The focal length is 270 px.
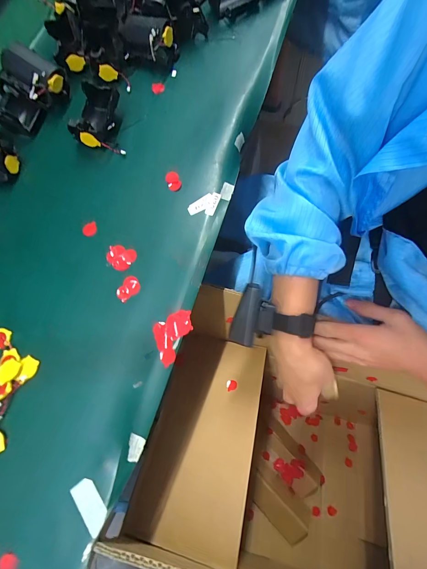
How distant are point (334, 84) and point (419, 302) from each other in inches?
8.89

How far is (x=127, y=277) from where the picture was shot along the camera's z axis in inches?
11.88

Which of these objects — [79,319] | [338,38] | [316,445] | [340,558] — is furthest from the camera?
[338,38]

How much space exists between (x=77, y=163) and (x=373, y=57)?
1.071 ft

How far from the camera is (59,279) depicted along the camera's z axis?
1.005 ft

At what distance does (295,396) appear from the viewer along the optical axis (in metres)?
0.36

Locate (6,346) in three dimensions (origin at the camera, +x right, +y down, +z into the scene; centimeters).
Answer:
(-21.4, 6.4, 28.3)

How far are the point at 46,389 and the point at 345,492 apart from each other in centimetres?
59.6

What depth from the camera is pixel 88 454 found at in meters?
0.25

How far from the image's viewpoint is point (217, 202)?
32.6 centimetres

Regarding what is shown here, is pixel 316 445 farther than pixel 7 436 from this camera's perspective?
Yes

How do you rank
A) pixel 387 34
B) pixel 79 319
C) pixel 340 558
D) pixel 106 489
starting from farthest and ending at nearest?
pixel 340 558
pixel 79 319
pixel 106 489
pixel 387 34

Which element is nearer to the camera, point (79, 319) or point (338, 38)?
point (79, 319)

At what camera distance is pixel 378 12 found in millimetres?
211

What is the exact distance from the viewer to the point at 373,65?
0.707 ft

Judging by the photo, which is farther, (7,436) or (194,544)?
(194,544)

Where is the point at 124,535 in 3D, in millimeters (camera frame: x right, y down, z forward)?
(-103, 291, 318)

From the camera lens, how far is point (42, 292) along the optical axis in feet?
1.00

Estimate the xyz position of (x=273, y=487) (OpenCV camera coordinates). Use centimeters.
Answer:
(11.6, 39.0, 52.8)

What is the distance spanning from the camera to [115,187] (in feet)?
1.11

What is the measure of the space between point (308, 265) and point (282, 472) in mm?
471

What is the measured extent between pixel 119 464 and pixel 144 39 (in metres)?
0.51

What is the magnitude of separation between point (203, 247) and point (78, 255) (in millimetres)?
143
